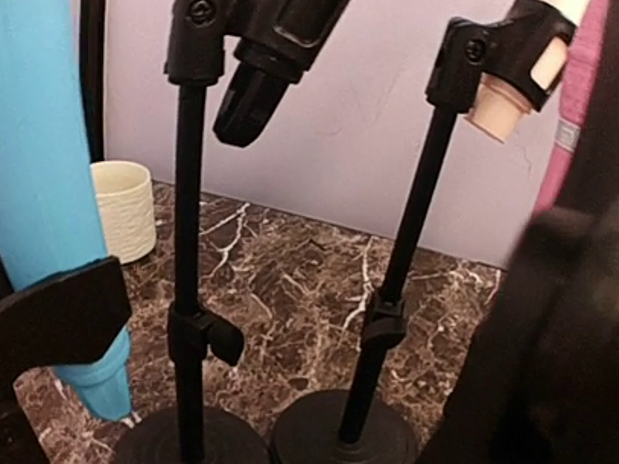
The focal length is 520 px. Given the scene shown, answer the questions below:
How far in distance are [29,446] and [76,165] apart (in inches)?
3.85

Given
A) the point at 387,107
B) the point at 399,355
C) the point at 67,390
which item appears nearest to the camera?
the point at 67,390

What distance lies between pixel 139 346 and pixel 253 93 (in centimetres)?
30.5

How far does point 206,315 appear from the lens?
0.26m

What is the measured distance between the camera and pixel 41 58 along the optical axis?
0.10 meters

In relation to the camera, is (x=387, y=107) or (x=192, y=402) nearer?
(x=192, y=402)

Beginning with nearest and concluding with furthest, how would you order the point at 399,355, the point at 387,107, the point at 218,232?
the point at 399,355
the point at 218,232
the point at 387,107

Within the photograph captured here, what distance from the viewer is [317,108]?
706 mm

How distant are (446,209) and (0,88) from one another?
26.13 inches

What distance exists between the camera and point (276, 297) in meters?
0.53

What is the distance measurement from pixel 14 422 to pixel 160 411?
0.23 meters

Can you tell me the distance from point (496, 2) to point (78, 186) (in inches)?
23.57

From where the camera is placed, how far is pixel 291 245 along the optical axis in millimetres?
623

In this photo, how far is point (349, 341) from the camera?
1.584 ft

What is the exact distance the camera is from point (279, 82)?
0.695 ft

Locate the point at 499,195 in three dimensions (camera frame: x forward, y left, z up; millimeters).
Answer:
(679, -258, 53)

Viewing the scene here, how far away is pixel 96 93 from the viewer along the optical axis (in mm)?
777

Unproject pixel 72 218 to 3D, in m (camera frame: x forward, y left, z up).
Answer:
(0.130, 0.063, 0.005)

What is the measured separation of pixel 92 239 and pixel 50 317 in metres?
0.03

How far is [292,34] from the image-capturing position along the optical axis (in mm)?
199

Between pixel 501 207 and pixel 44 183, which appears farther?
pixel 501 207

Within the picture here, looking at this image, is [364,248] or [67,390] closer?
[67,390]

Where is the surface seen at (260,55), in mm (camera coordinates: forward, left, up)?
(203, 20, 71)
